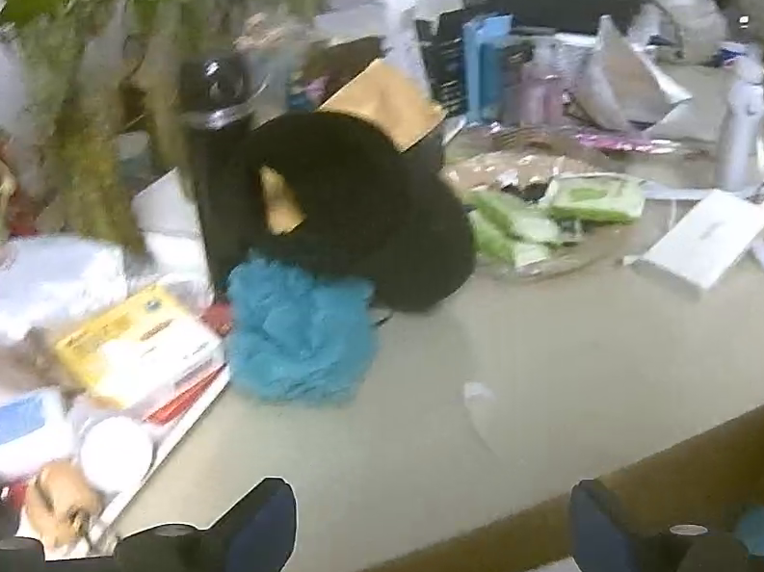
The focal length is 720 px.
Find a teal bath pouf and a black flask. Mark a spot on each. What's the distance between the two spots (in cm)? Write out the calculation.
Teal bath pouf: at (296, 330), depth ≈ 50.0 cm
Black flask: at (219, 152), depth ≈ 53.4 cm
Gap in the image plane ≈ 15.7 cm
Depth gap = 53.4 - 50.0 = 3.4 cm
Straight-line distance = √(gap in the image plane² + depth gap²) = √(15.7² + 3.4²) = 16.1 cm
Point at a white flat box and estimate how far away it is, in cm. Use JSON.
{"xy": [705, 239], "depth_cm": 66.4}
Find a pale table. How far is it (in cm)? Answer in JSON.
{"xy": [537, 364], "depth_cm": 57.4}
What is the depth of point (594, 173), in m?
0.78
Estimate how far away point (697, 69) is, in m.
1.19
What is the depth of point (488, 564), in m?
0.26
